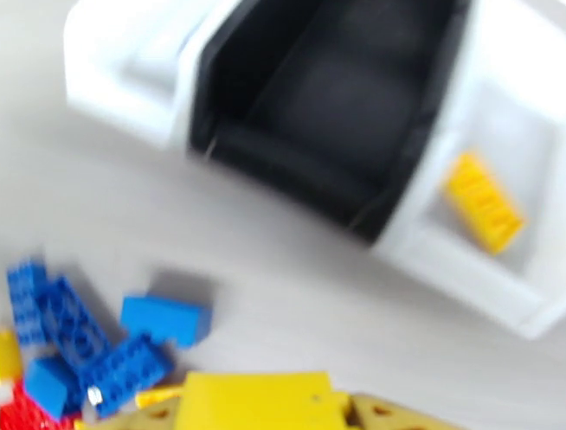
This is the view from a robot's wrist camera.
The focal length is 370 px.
Checking the yellow lego at (482,202) against the yellow brick at (257,404), the farther from the camera turns out to be the yellow lego.
The offset in depth of point (13,116) relative to point (484,192) is 0.071 m.
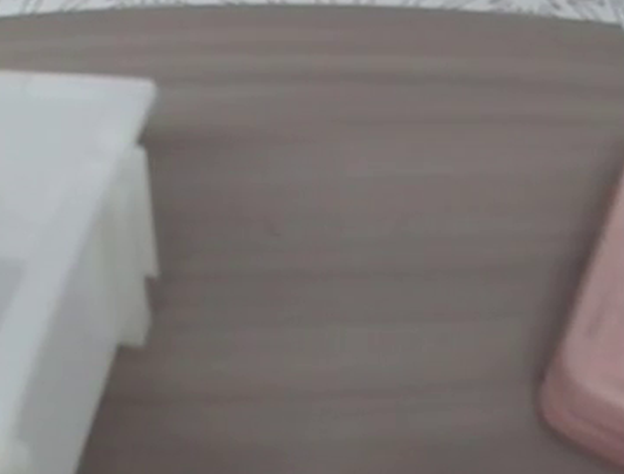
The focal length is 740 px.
Checking the white bin at (39,375) against point (396,32), the farther from the camera turns out to be point (396,32).
The offset in depth of point (60,51) relative to point (424,159) is 0.053 m.
